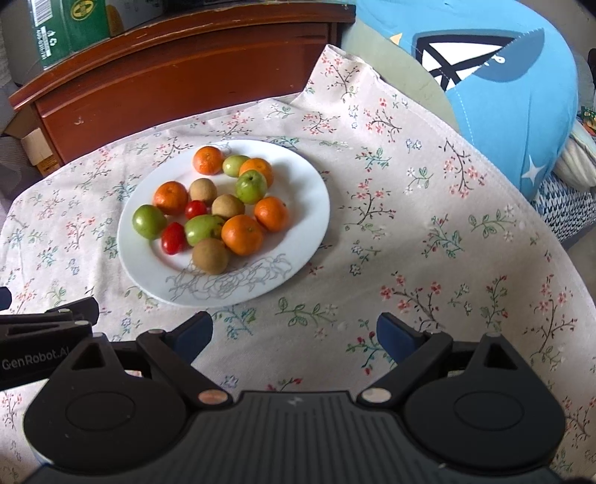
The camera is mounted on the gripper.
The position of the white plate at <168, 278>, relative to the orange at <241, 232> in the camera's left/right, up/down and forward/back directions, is 6.1 cm left, 3.5 cm down and 0.1 cm back.
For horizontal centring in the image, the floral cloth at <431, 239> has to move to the left.
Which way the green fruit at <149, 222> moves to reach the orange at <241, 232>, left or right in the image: right.
